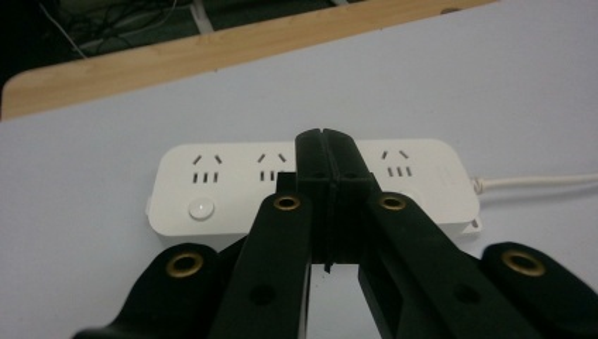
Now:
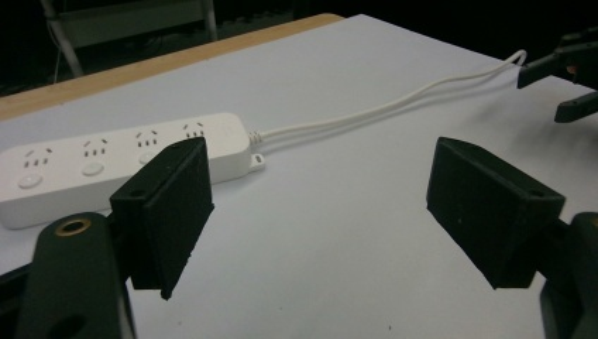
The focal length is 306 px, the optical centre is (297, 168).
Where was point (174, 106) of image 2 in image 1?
[345, 98]
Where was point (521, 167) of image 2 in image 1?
out of view
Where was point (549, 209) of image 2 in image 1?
on the gripper
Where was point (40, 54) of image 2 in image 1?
out of view
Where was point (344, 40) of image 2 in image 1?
[567, 18]
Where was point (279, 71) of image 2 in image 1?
[477, 62]
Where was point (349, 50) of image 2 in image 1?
[577, 37]
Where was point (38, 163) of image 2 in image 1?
[208, 179]
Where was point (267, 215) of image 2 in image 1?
hidden
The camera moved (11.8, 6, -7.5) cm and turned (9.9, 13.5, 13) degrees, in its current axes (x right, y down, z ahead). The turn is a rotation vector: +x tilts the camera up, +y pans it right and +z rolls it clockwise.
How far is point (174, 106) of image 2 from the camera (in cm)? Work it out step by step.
Same point in image 1: (345, 98)
Lens distortion: small
Without the rotation = (345, 98) rotated by (-9.9, -13.5, -13) degrees = (262, 151)
Disparity in x = 262 - 174 = 88 px
Pixels from centre = 262 - 297 = -35 px
Depth = (focal length * move right - pixels from centre * move ahead) / disparity = (306 * 11.8 - (-35) * (-7.5)) / 88 = (3610.8 - 262.5) / 88 = 3348.3 / 88 = 38.0 cm
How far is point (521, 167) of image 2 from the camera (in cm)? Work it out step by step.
Same point in image 1: out of view, so can't triangulate
Estimated depth ~ 32.9 cm
